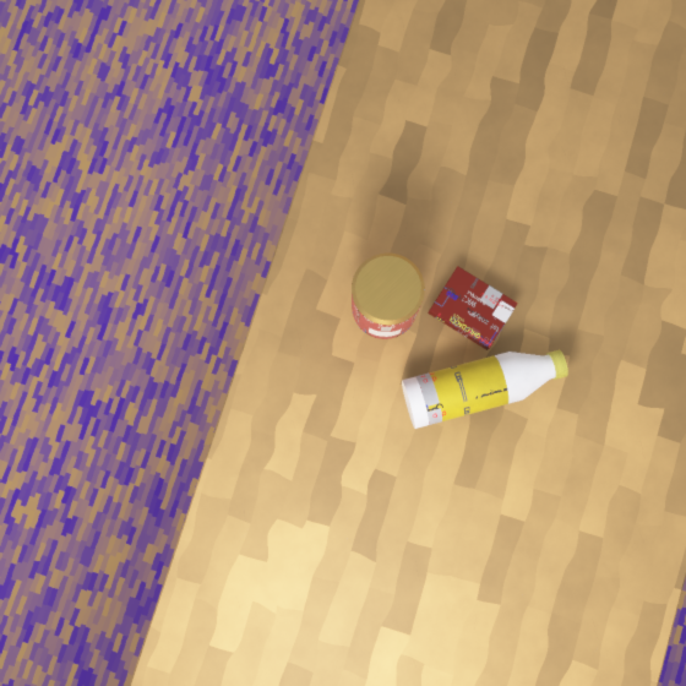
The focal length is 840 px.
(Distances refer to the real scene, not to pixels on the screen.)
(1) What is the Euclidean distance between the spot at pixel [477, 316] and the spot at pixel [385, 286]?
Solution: approximately 13.8 centimetres
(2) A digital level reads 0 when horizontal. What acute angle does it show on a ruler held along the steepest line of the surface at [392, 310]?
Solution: approximately 0 degrees
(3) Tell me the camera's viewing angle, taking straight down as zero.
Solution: approximately 8 degrees
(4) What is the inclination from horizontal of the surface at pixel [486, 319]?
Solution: approximately 0 degrees
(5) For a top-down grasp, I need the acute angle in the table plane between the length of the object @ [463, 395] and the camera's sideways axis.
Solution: approximately 15 degrees
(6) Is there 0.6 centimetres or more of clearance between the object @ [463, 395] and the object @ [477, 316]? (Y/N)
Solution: Y
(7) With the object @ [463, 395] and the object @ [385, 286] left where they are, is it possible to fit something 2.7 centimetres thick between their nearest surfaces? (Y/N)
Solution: Y
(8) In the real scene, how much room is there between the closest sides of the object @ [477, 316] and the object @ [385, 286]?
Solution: approximately 1.2 centimetres
